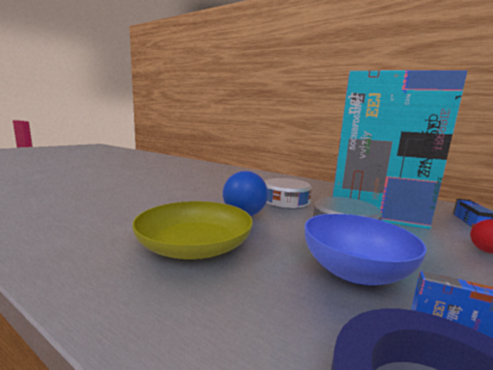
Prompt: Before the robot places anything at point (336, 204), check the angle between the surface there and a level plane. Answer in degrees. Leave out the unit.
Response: 0

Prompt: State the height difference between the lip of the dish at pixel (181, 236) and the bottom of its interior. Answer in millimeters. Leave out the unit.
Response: 24

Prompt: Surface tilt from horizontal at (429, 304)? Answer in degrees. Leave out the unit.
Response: 90

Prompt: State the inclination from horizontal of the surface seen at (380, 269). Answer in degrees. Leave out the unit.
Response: 80

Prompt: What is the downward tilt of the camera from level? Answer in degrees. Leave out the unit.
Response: 14

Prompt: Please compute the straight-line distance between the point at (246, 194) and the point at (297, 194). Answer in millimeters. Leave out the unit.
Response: 105

